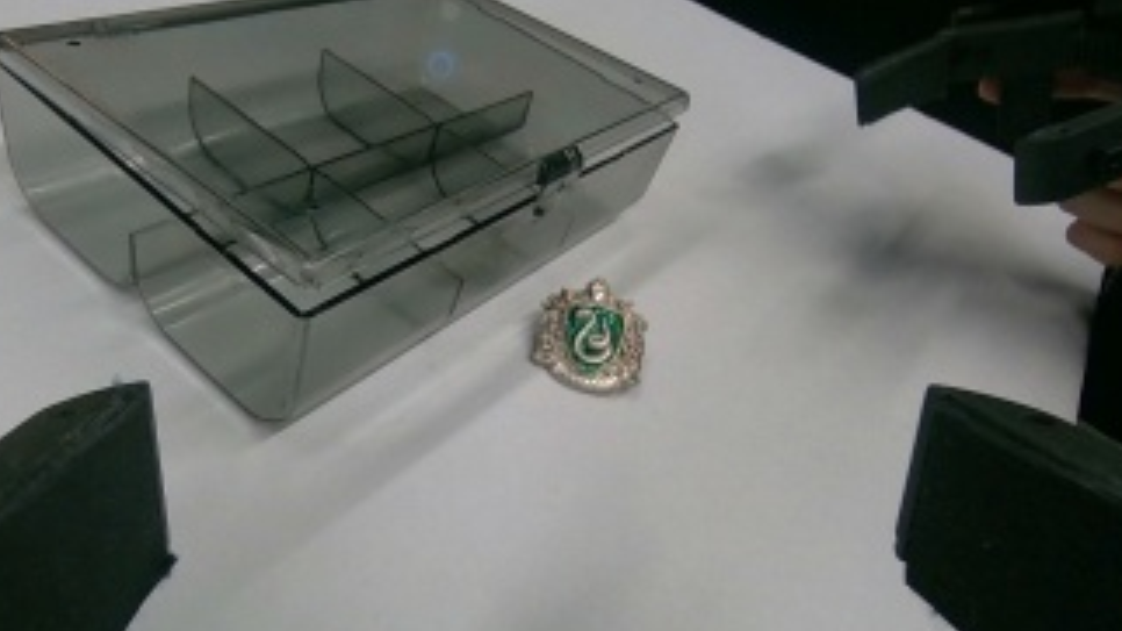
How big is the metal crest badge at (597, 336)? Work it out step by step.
True size ≈ 3.3 cm
Edges: (540, 323), (642, 347)
Apparent size = √((642 − 540)² + (347 − 323)²) = 105 px
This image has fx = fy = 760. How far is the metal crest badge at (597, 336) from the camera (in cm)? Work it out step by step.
Depth = focal length × true size ÷ apparent size = 760 × 3.3 ÷ 105 = 23.9 cm
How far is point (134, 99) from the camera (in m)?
0.23
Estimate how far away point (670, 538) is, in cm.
20.0
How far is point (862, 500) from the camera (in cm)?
22.9
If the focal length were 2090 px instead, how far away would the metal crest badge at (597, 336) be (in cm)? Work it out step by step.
Depth = focal length × true size ÷ apparent size = 2090 × 3.3 ÷ 105 = 65.7 cm
